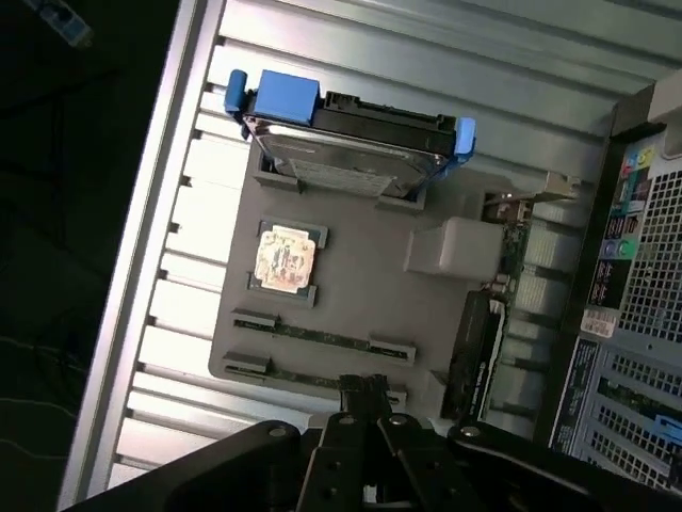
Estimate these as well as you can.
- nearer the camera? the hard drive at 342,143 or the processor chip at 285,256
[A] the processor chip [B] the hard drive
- B
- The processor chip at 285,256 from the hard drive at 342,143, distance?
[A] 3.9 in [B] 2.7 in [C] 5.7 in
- C
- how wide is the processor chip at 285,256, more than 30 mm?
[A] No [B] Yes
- B
